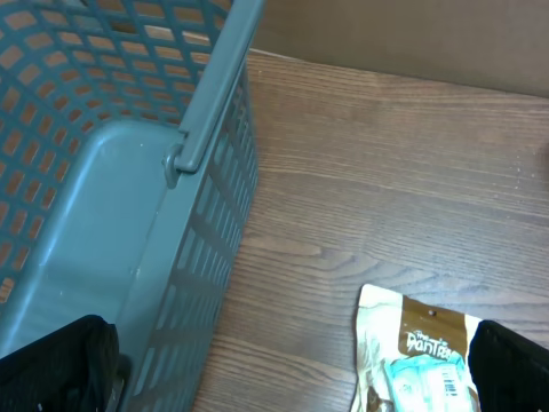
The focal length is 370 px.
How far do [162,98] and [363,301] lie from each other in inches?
12.38

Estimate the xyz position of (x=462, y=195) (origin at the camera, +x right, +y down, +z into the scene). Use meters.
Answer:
(0.224, -0.013, 0.433)

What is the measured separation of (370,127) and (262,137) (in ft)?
0.460

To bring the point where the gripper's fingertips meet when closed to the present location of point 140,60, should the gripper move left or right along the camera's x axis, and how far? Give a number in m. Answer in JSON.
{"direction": "left", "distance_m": 0.127}

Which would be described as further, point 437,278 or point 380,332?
point 437,278

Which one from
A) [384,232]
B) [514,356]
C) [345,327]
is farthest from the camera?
[384,232]

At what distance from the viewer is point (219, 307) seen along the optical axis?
15.04 inches

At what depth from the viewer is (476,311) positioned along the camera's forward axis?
1.281 ft

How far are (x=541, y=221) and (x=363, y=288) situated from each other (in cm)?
22.2

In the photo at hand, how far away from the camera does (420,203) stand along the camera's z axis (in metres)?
0.436

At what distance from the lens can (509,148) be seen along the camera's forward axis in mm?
444

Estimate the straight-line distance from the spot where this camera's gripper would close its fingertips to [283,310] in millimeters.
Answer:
332

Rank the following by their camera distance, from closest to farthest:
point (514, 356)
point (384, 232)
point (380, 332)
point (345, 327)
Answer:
point (514, 356) → point (380, 332) → point (345, 327) → point (384, 232)

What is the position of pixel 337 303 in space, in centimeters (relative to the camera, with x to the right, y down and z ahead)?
(7.1, 10.9, 41.1)

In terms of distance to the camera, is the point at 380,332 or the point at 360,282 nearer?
the point at 380,332

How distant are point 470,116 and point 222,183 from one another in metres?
0.360

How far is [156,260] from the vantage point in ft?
0.529

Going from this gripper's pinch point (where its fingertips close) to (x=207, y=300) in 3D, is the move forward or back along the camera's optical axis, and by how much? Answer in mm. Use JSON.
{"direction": "forward", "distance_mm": 221}

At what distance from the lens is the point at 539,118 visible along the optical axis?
45.2cm

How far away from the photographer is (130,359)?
0.484 ft

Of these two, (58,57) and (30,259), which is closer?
(58,57)

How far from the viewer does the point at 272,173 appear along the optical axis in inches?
18.56

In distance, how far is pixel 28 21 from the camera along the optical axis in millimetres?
339

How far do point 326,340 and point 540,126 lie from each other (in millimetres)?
372

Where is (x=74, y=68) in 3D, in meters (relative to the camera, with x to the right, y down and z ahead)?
(-0.210, -0.145, 0.397)

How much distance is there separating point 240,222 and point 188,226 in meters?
0.219

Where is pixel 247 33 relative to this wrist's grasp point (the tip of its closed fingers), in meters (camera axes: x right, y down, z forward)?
(-0.016, -0.125, 0.101)
